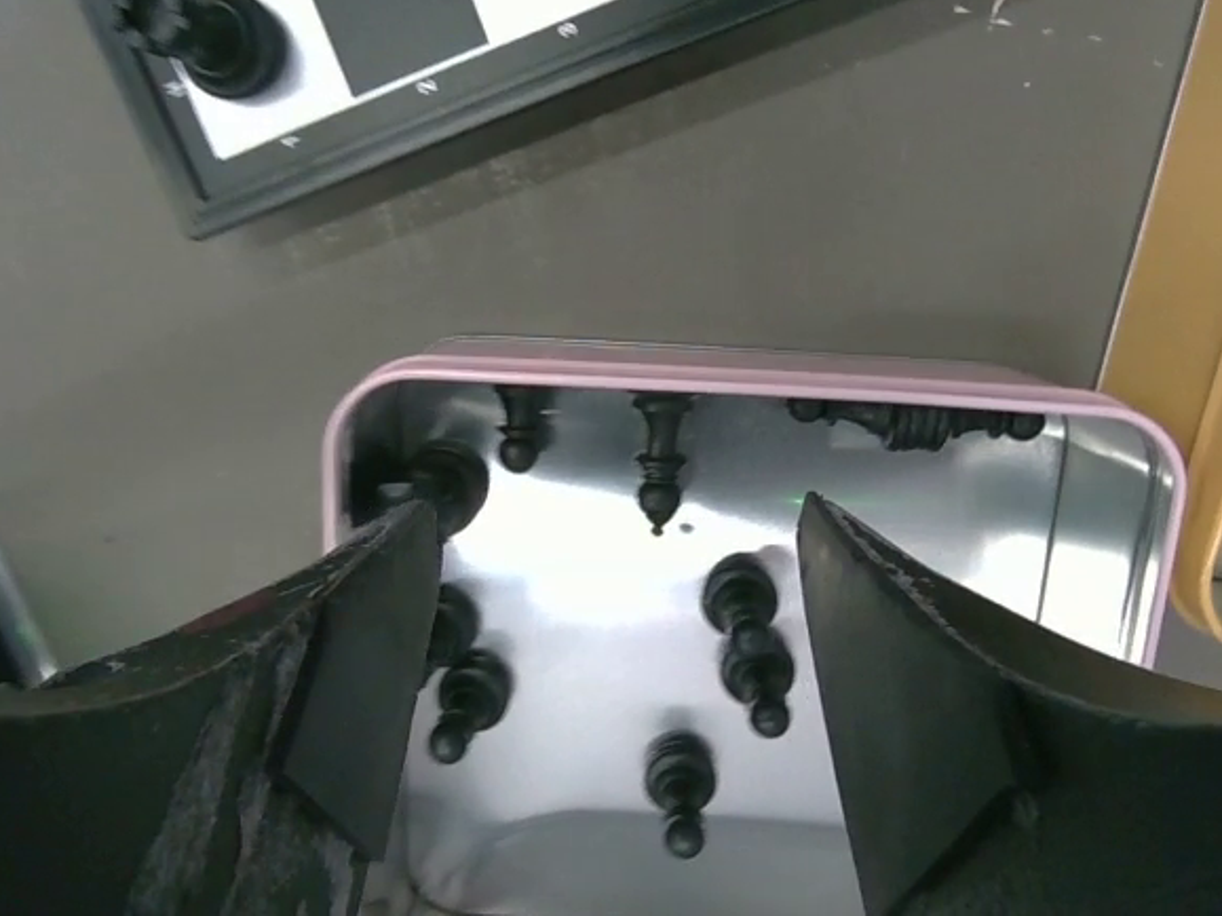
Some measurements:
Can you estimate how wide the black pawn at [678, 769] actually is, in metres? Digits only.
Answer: 0.018
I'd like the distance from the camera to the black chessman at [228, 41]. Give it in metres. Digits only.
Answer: 0.179
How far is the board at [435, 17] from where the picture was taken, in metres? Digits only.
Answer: 0.189
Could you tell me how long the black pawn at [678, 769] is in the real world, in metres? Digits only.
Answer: 0.033
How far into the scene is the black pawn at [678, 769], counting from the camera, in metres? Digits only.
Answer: 0.238
